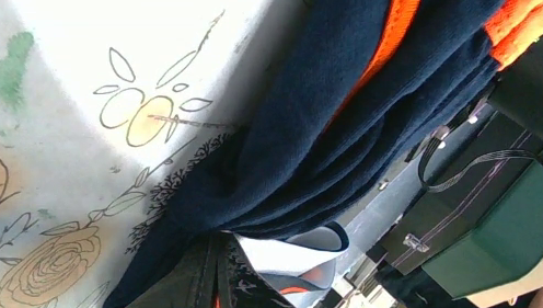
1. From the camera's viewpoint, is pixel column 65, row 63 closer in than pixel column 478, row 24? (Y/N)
Y
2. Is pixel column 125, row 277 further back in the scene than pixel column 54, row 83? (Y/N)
Y
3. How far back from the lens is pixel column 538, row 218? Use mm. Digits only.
673
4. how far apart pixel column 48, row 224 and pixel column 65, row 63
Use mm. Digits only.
38
